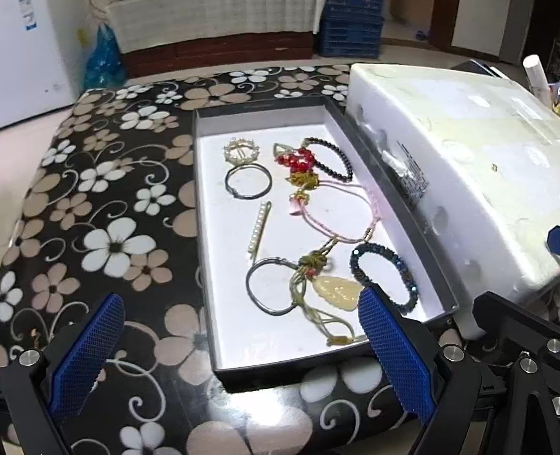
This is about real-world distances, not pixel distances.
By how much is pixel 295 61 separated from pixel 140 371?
5.886 feet

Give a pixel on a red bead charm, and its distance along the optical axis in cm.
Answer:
(301, 159), 32.6 cm

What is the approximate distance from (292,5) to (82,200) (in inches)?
63.20

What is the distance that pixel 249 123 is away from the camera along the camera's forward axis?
0.36 metres

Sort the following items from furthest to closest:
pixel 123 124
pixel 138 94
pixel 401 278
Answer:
pixel 138 94 → pixel 123 124 → pixel 401 278

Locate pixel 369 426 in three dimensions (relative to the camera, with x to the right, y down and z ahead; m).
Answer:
(0.064, 0.134, 0.170)

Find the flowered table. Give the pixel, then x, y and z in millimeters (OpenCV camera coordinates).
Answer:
[104,227], at (-170, 2, 265)

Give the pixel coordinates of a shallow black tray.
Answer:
(210, 277)

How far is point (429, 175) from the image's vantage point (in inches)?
8.85

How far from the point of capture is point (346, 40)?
1.63 meters

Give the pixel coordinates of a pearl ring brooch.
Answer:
(240, 150)

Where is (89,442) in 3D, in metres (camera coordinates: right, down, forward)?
(-0.125, 0.155, 0.143)

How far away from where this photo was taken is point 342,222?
27.7 cm

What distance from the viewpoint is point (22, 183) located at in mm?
929

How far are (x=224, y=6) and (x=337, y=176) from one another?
4.917 feet

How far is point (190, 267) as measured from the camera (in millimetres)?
245

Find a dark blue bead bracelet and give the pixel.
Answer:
[384,274]

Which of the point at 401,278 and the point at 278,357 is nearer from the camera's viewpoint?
the point at 278,357

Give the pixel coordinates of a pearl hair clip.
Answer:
[257,229]

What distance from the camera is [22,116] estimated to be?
119.5 cm

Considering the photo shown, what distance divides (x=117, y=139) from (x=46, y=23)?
4.346 ft

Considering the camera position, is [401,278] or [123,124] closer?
[401,278]

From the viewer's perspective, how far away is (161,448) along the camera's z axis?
152 millimetres
